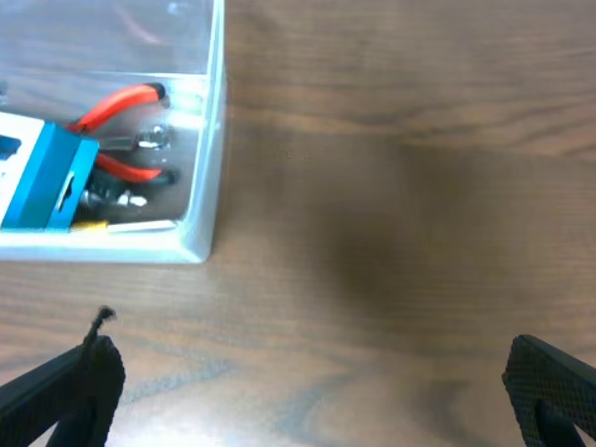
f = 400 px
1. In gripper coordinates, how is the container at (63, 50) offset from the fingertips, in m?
left by 0.213 m; up by 0.063 m; forward by 0.298 m
